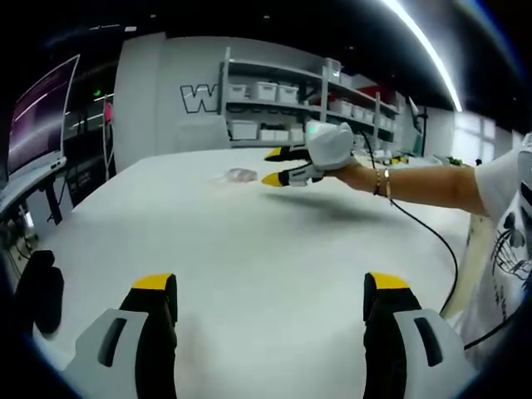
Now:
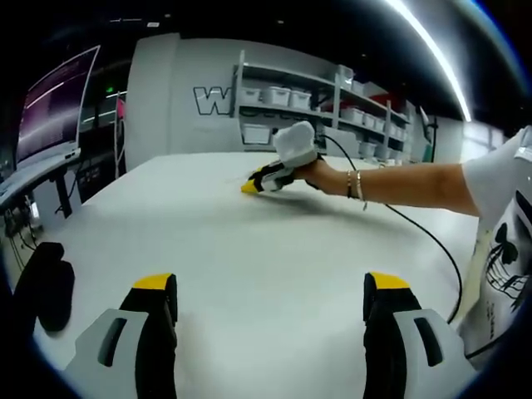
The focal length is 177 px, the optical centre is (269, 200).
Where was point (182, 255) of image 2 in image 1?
[165, 254]
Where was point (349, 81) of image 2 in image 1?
[337, 73]
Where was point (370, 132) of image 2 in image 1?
[359, 124]
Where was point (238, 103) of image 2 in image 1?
[224, 100]
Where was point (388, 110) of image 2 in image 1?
[377, 102]
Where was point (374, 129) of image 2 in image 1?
[363, 121]
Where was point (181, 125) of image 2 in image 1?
[169, 125]
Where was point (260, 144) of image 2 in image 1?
[248, 139]
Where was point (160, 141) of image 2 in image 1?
[148, 142]
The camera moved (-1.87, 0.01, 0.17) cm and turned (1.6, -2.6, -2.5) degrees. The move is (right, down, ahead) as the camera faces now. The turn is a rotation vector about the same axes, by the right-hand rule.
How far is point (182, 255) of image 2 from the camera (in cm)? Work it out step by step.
Match in image 1: (165, 254)
Lens distortion: too large to triangulate
Estimated depth ≈ 18.4 cm
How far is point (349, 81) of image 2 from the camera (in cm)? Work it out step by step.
Match in image 1: (337, 73)
Lens distortion: too large to triangulate
Estimated depth ≈ 232.8 cm
